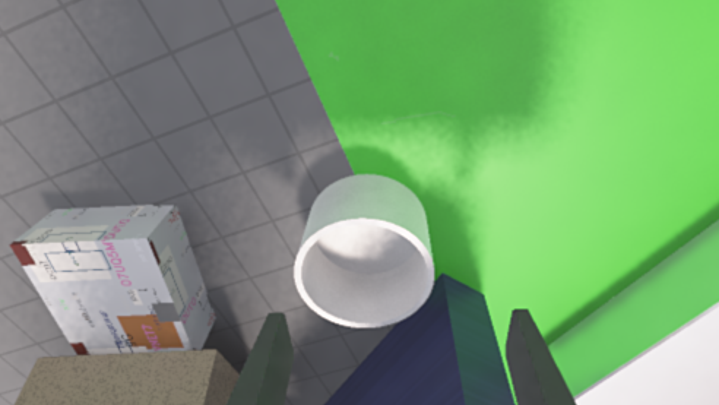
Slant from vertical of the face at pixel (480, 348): 0°
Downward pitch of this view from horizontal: 60°
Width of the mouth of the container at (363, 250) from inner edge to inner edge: 40 mm
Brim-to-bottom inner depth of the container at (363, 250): 26 mm
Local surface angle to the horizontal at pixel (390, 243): 0°
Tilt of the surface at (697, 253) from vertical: 0°
